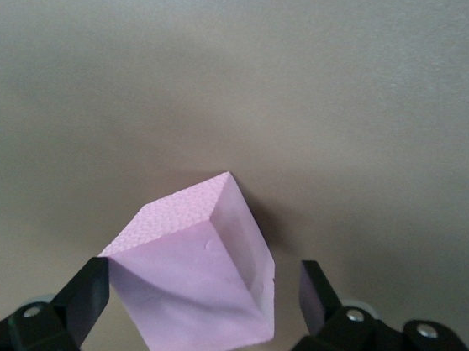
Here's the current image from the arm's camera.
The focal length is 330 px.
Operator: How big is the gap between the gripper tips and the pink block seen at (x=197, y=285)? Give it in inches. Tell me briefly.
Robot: The pink block seen at (x=197, y=285) is located 1.0in from the end effector's fingertips.
